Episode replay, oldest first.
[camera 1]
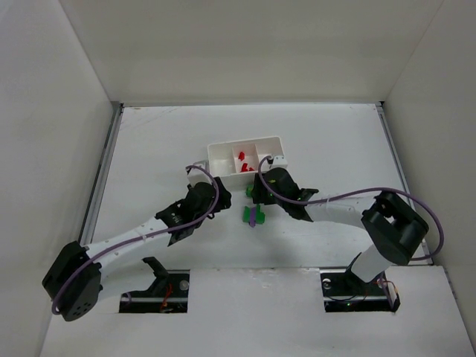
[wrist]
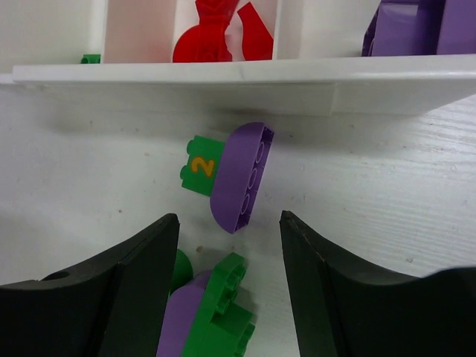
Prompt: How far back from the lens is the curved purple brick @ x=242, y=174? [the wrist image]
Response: Roughly 6.3 inches.

